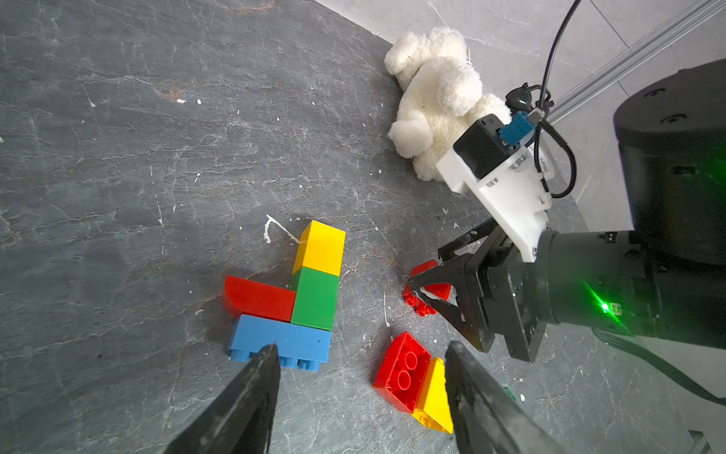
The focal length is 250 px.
If the plush toy's image x-coordinate (increasing rightward) were mistakenly reported using the green brick at pixel (314, 284)'s, would the value be too small or too large? Format: JSON
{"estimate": "too small"}
Nudge the plush toy a little rightward in the picture: are the green brick at pixel (314, 284) and the plush toy then further apart or closer together? Format: JSON
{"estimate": "further apart"}
